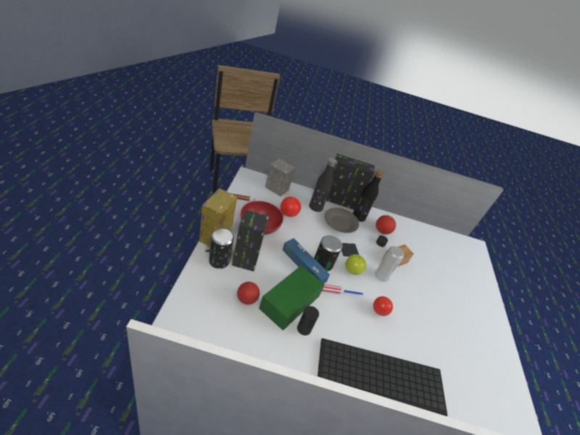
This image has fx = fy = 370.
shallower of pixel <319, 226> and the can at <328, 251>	the can at <328, 251>
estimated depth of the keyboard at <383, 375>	3 feet
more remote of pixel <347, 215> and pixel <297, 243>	pixel <347, 215>
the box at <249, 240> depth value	4 feet
